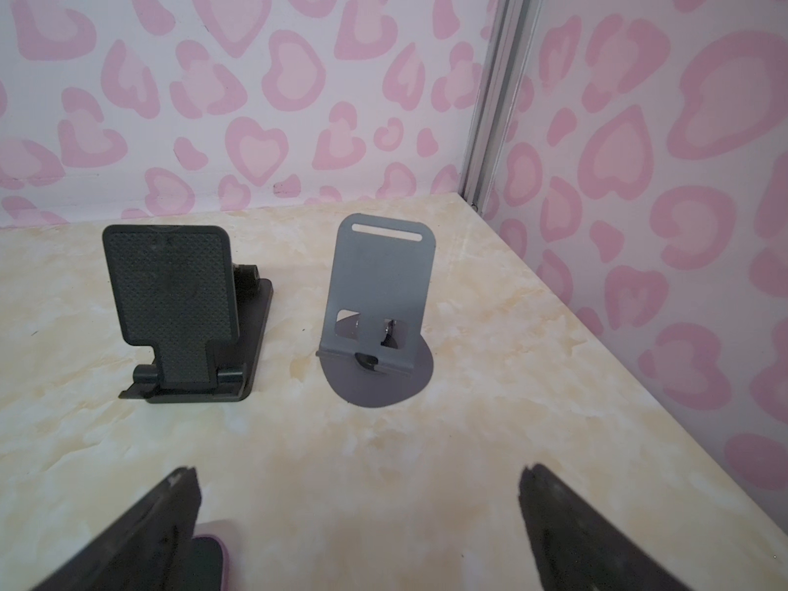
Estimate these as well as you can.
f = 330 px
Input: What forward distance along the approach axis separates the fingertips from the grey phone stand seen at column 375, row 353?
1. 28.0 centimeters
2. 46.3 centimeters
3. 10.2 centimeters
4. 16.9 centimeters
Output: 3.
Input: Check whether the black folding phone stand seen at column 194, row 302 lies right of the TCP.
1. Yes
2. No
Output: 2.
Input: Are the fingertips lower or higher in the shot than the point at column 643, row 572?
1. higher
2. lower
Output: 1.
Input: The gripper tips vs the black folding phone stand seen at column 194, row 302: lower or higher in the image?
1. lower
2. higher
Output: 1.
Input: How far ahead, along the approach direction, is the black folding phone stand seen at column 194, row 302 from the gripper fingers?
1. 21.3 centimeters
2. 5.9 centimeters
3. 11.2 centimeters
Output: 3.
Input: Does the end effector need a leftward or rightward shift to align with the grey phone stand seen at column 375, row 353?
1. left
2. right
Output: 2.
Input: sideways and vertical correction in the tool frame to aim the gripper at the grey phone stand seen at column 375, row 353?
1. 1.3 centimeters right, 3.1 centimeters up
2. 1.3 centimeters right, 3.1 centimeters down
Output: 2.
